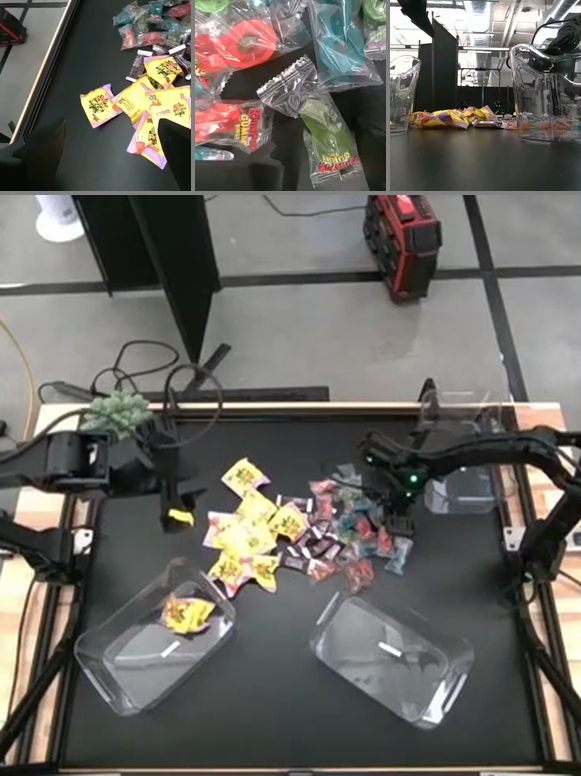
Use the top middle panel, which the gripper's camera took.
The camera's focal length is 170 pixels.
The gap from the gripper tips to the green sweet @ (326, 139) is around 17 millimetres.
